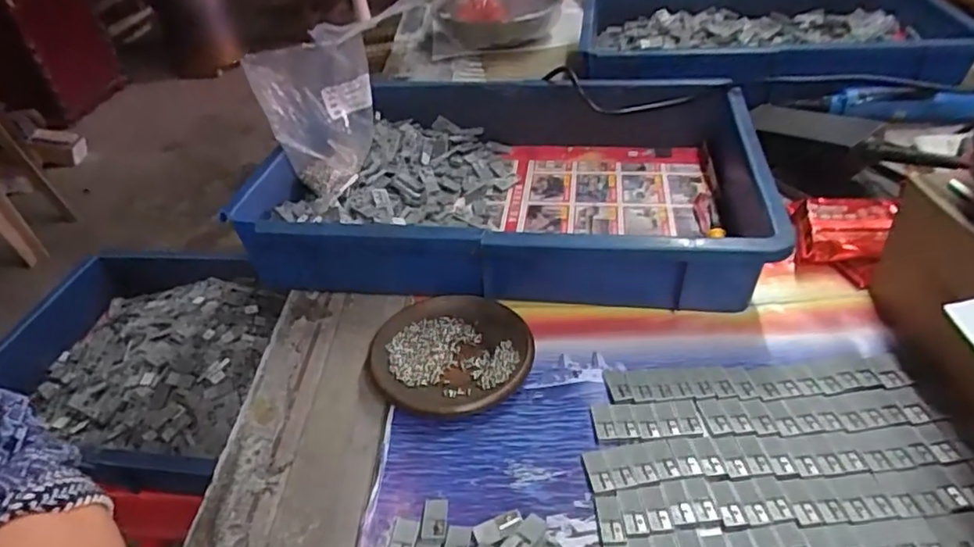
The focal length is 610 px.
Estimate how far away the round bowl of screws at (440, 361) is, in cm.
44.2
